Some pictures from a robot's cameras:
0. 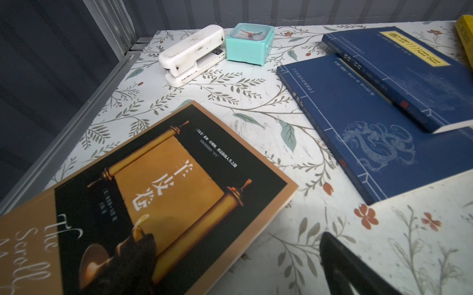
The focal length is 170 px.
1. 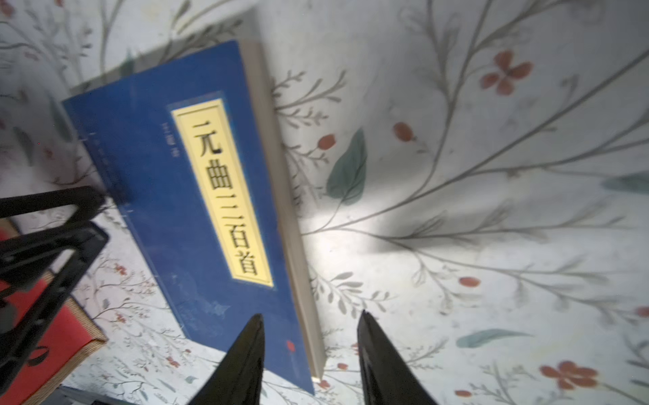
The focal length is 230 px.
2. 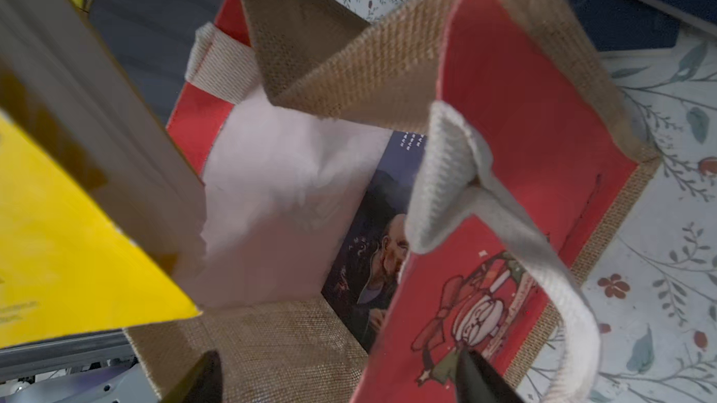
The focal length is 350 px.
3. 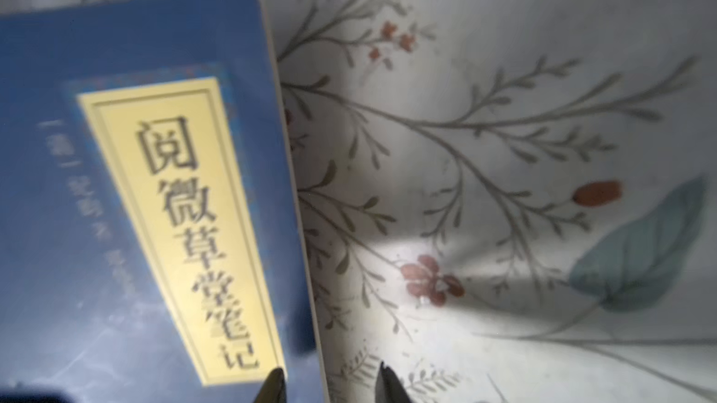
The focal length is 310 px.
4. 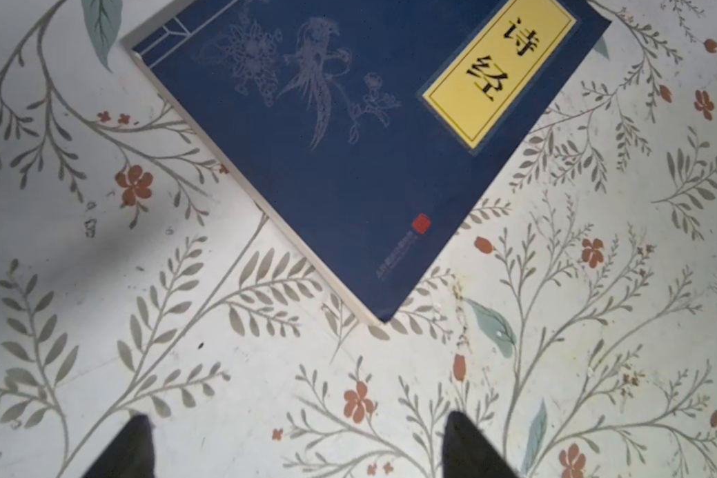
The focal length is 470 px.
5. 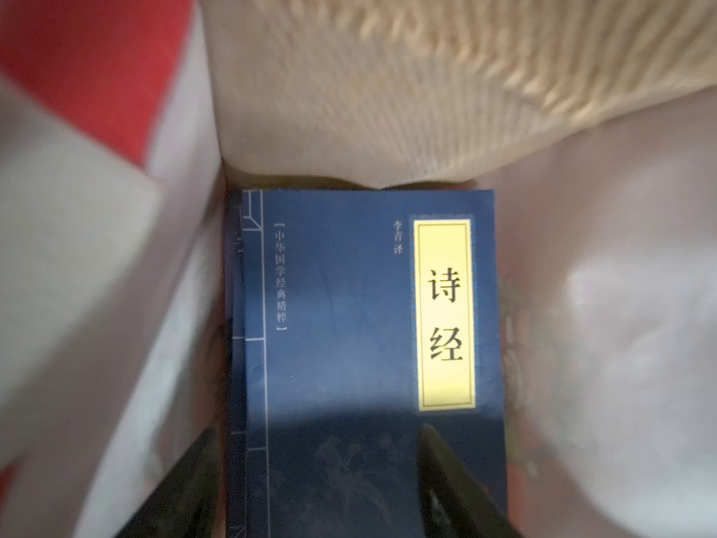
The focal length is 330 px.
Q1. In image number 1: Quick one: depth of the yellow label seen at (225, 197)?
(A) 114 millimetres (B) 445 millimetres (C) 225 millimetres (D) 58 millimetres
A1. A

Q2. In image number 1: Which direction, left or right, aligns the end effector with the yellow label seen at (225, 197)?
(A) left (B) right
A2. A

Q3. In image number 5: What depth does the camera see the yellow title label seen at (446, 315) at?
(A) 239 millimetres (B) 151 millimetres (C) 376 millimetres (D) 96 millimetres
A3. B

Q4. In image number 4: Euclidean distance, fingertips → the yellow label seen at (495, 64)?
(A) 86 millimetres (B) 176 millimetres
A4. B

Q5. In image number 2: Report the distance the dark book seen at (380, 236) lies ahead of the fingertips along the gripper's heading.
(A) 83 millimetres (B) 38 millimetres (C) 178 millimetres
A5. C

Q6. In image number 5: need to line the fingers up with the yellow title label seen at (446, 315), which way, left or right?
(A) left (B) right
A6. B

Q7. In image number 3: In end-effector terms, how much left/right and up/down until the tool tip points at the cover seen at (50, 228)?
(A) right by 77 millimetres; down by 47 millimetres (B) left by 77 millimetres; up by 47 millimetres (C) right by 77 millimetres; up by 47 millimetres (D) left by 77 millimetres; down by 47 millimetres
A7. B

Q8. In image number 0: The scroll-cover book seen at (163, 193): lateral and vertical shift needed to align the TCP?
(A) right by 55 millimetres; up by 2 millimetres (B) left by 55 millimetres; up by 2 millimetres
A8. B

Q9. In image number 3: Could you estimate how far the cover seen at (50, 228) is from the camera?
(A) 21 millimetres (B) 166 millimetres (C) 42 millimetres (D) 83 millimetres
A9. D

